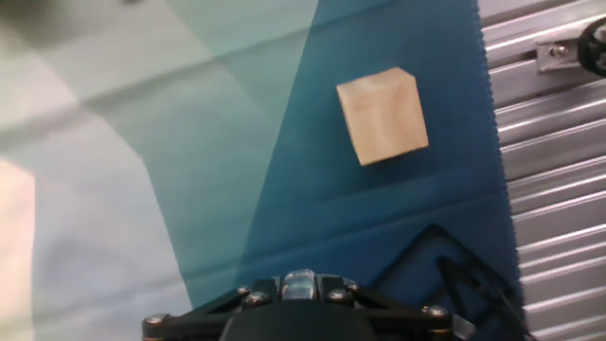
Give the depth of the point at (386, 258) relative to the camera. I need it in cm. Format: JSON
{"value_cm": 45.7}
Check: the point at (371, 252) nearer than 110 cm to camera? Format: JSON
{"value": true}
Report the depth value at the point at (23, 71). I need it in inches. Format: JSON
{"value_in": 15.2}
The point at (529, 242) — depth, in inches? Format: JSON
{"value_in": 17.9}
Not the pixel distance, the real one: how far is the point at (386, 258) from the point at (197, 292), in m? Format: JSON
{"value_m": 0.208}
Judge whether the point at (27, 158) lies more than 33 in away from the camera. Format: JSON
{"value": false}
